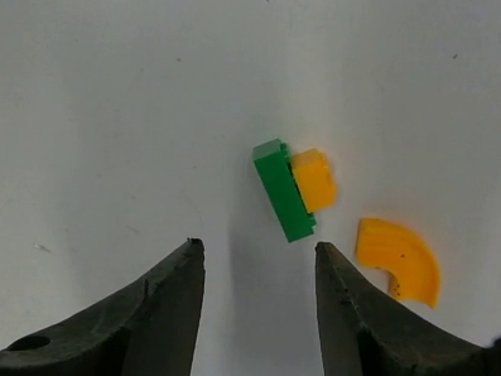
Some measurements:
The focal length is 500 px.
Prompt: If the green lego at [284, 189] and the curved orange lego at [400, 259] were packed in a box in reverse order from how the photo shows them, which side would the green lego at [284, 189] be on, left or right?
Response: Right.

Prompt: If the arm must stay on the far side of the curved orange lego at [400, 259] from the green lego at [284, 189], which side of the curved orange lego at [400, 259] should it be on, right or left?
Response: Right.

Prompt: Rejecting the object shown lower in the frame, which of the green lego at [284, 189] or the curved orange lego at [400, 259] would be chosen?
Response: The green lego.

